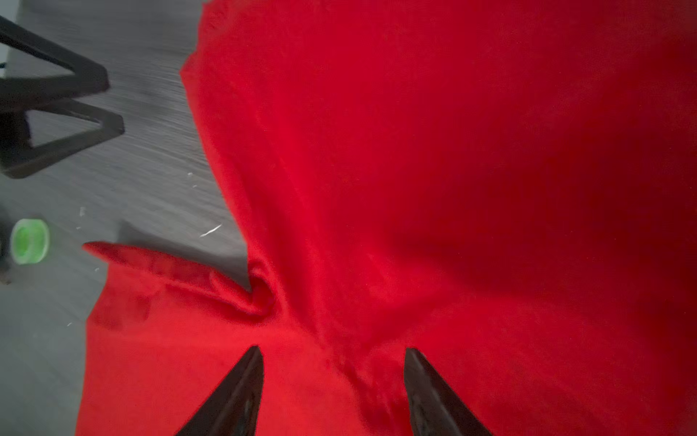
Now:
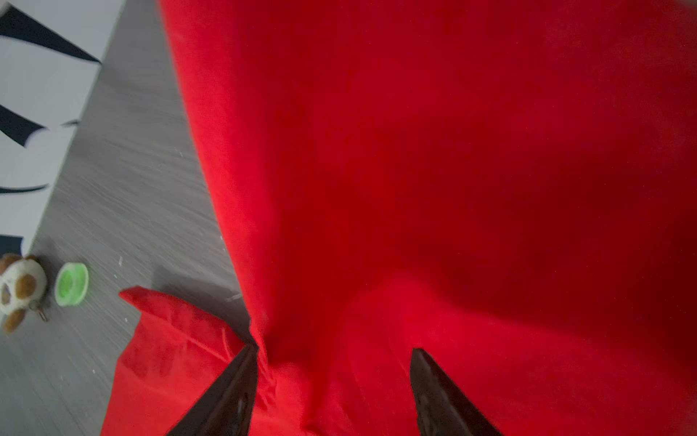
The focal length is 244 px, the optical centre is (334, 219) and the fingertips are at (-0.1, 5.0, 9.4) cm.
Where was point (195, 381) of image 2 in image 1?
[180, 318]
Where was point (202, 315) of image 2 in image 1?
[183, 261]
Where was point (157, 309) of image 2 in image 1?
[130, 259]
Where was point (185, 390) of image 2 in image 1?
[169, 329]
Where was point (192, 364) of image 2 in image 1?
[174, 304]
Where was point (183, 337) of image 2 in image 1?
[161, 282]
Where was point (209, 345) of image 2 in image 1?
[195, 285]
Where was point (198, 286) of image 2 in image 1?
[169, 232]
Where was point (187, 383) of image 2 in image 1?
[171, 322]
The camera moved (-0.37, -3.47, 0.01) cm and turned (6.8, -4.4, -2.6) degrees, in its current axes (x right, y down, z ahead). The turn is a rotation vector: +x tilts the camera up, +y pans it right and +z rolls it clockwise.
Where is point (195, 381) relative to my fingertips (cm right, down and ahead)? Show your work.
Same point in image 1: (180, 318)
Lens distortion: small, but non-square pixels can throw off triangulation
Depth ≈ 19.9 cm
Right of the camera ≈ -11.3 cm
Down from the camera ≈ 12.3 cm
From the fingertips = (right, down, depth) − fingertips = (-11.3, 12.3, 19.9) − (-0.1, 5.0, 9.4) = (-11.2, 7.3, 10.5) cm
Would the fingertips close on that exact spot? no
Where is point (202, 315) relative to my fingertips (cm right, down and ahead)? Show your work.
Same point in image 1: (183, 261)
Lens distortion: small, but non-square pixels can throw off triangulation
Depth ≈ 21.5 cm
Right of the camera ≈ -11.6 cm
Down from the camera ≈ 7.8 cm
From the fingertips = (right, down, depth) − fingertips = (-11.6, 7.8, 21.5) − (-0.1, 5.0, 9.4) = (-11.5, 2.8, 12.1) cm
Would the fingertips close on that exact spot? no
